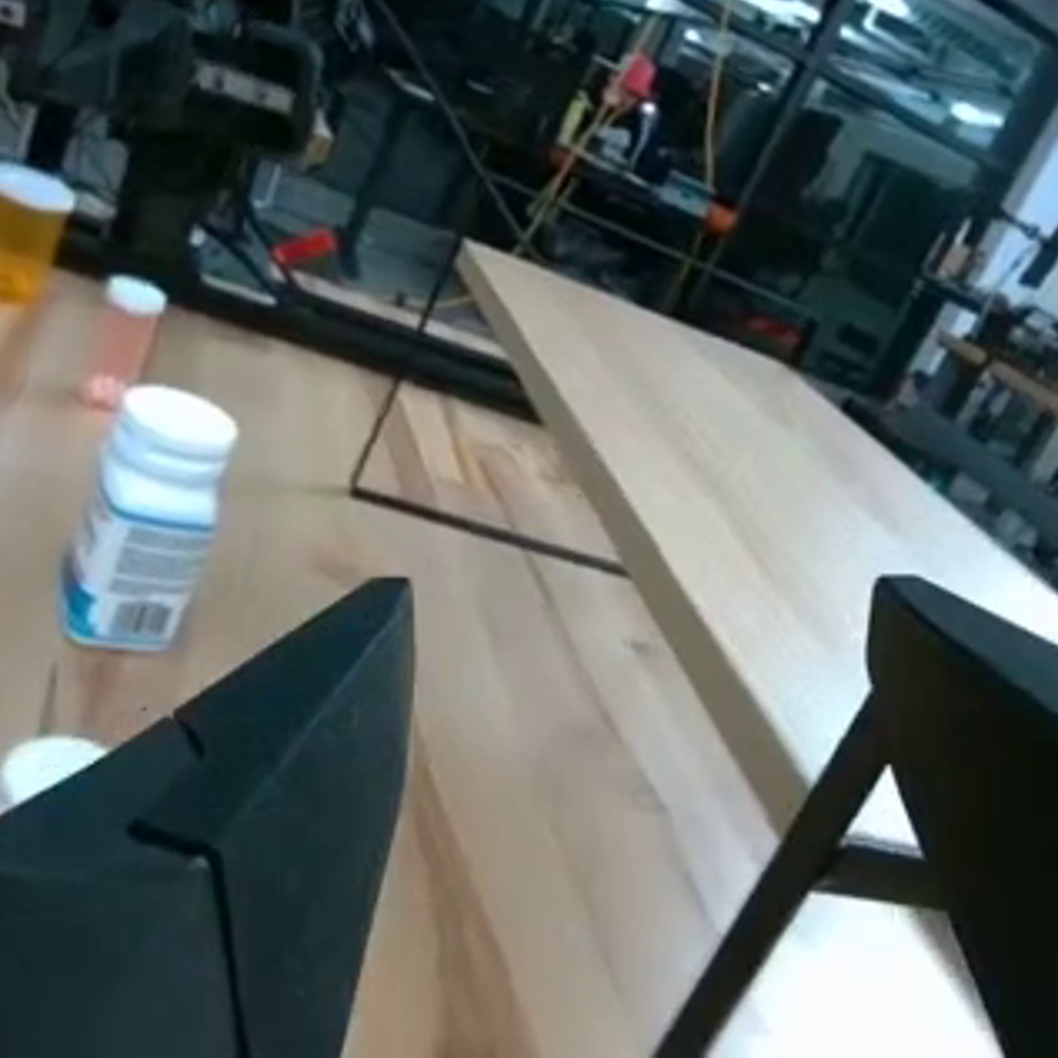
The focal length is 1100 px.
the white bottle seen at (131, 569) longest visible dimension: 0.090 m
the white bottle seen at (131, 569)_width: 0.038 m
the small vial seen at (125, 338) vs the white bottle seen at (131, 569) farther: the small vial
